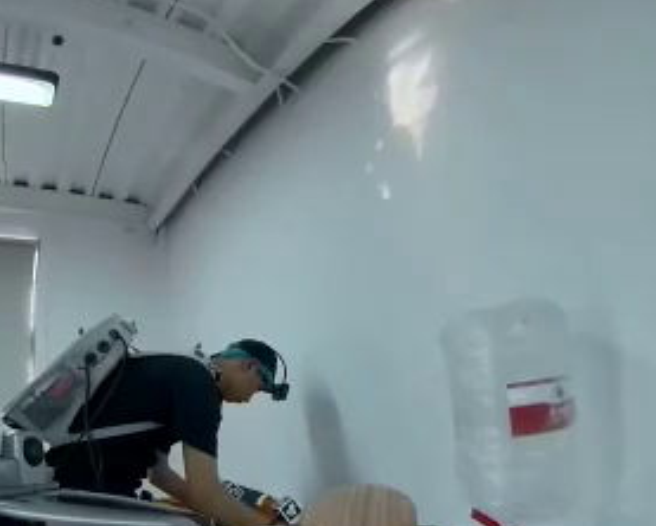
**Question:** Identify whichever of the surface at (121, 176) and the surface at (273, 242) lies farther from the camera.
**Answer:** surface at (121, 176)

**Question:** How far is the surface at (356, 394) located from the surface at (387, 93)? Report lengths in meters. Round it. Digits only.
**Answer:** 1.2

**Question:** Seen from the camera, which is farther off, the surface at (387, 93) or the surface at (439, 420)?
**Answer:** surface at (387, 93)

**Question:** I'm wondering how far the surface at (273, 242) is from the surface at (439, 420). Report lengths in meters. Round it. Digits only.
**Answer:** 1.2

**Question:** the camera and the surface at (356, 394) less than 0.7 m apart? Write 1 for yes and 0 for no.
**Answer:** 0

**Question:** Taking depth into account, what's the distance between the surface at (394, 382) and the surface at (121, 176)? Report lengths in meters. Round it. Digits only.
**Answer:** 2.8

